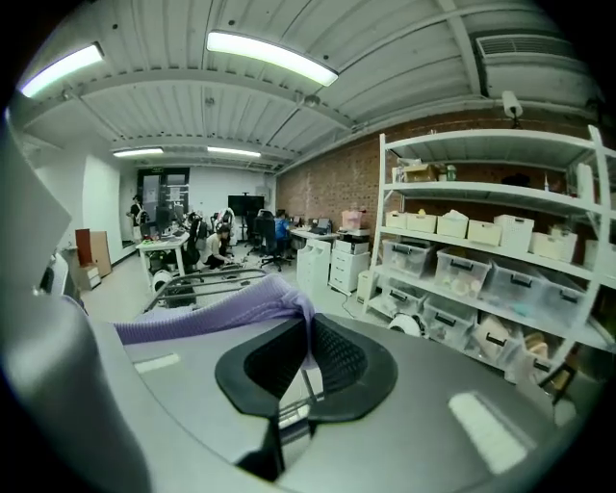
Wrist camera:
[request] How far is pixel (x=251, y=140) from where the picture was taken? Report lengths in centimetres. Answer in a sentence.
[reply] The distance between the lens and pixel (x=251, y=140) is 294.5 centimetres.
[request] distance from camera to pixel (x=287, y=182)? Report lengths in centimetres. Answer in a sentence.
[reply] The distance between the lens and pixel (x=287, y=182) is 447.4 centimetres.
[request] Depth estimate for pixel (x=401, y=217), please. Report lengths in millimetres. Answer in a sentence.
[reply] From where the picture was taken, pixel (x=401, y=217) is about 1219 millimetres away.
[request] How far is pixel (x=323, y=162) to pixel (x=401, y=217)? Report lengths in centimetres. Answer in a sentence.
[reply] The actual distance between pixel (x=323, y=162) and pixel (x=401, y=217) is close to 239.2 centimetres.
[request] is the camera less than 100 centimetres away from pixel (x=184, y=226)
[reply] No.
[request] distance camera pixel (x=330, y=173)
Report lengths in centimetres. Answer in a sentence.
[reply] Seen from the camera, pixel (x=330, y=173) lies at a depth of 281.4 centimetres.
